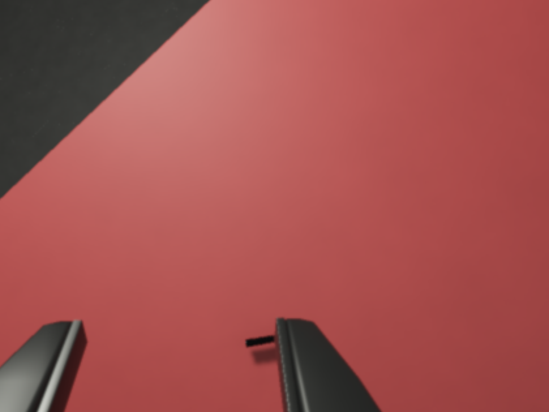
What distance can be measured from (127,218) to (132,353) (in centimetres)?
12.9

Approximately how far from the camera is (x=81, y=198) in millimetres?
431

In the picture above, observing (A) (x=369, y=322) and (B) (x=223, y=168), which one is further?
(B) (x=223, y=168)

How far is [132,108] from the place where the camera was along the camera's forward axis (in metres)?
0.455

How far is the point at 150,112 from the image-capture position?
0.453m

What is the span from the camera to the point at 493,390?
368mm

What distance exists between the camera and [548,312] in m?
0.382

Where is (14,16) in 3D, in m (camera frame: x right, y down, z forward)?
(-1.070, -0.783, 1.676)

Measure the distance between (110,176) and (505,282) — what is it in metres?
0.380

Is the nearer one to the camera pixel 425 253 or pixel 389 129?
pixel 425 253

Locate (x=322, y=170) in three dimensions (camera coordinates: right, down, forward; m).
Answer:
(0.046, -0.035, 0.425)

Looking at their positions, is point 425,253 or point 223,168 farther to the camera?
point 223,168

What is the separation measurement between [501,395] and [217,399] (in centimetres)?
23.0

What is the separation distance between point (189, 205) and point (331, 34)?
236 millimetres

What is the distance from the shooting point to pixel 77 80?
157.5 cm

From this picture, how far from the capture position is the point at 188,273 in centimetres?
40.5

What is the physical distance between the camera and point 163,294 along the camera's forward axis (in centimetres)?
40.1
